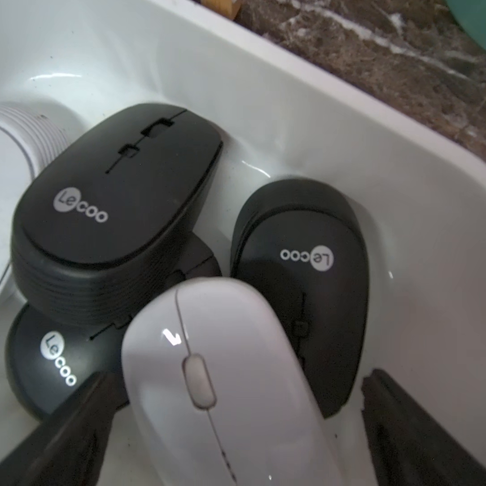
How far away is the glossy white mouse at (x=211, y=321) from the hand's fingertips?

0.8 in.

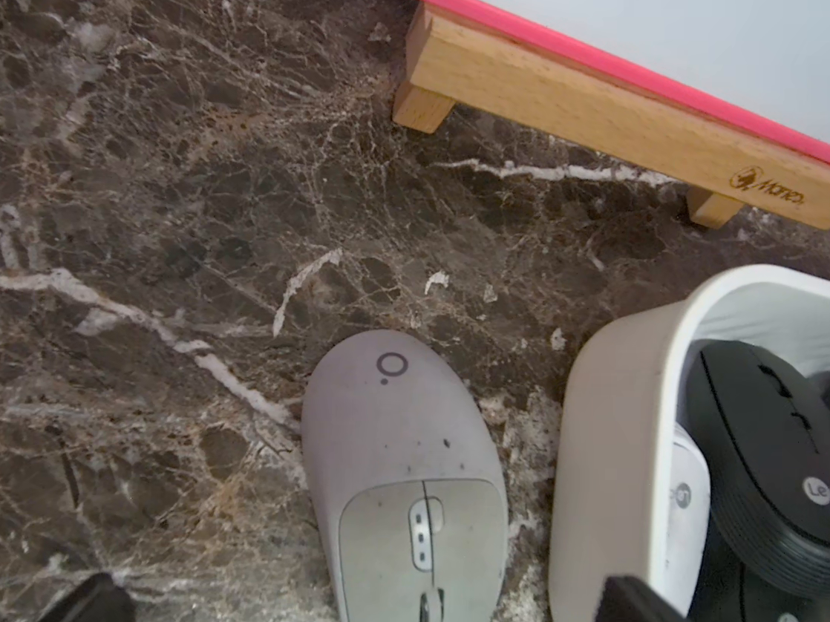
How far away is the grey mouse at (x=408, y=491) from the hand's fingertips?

2.4 in.

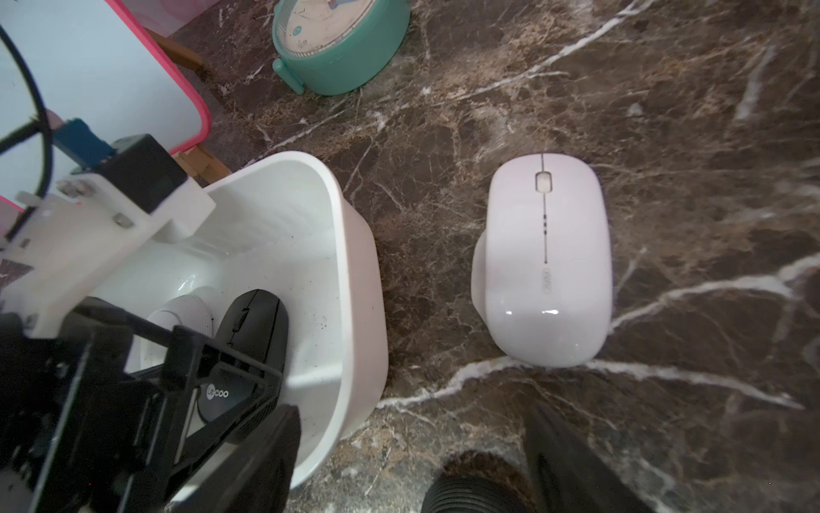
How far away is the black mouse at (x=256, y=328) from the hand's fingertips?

6.2 in.

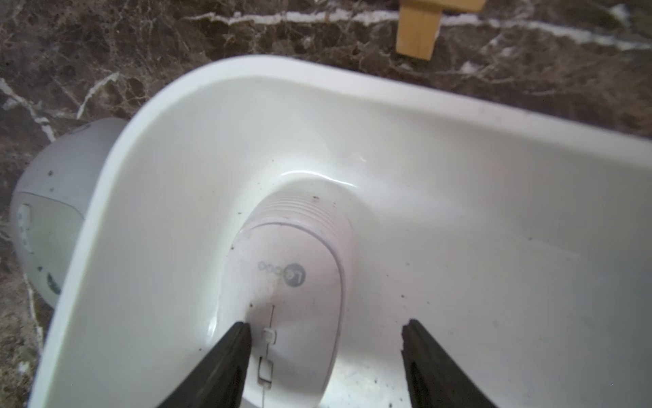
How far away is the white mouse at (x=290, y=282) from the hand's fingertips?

1.0 in.

